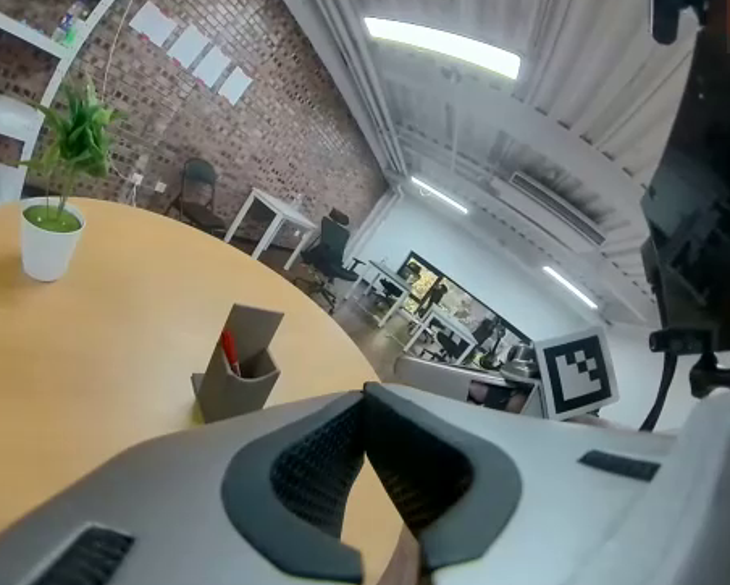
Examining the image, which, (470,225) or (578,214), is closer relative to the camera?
(578,214)

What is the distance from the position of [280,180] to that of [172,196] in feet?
4.451

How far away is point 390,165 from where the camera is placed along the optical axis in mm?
4483

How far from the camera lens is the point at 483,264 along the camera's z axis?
4.366 m

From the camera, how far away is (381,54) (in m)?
1.835

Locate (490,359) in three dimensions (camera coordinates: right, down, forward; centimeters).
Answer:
(240.3, 132.5, 436.1)

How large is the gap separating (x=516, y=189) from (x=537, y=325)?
2.863m

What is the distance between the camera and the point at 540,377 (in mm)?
162

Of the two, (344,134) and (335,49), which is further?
(344,134)

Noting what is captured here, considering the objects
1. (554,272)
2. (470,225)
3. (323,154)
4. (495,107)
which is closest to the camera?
(495,107)

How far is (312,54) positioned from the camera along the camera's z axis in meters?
1.801

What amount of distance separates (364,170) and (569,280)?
4170 mm

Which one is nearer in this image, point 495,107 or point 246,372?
point 246,372

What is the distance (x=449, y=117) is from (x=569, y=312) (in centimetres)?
417.7

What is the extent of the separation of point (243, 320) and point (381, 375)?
2298 mm

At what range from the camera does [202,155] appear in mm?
1768

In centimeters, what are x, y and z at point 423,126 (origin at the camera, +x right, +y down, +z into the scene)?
(86.7, -239.4, 301.3)

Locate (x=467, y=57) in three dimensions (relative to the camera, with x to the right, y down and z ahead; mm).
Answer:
(634, -1414, 1023)

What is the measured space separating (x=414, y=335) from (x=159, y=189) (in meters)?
3.530

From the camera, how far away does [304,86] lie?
6.740 feet

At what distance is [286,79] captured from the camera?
1.839 metres

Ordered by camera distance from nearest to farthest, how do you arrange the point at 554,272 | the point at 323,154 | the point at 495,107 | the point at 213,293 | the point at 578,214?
1. the point at 213,293
2. the point at 495,107
3. the point at 578,214
4. the point at 323,154
5. the point at 554,272

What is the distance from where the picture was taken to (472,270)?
4.419 metres
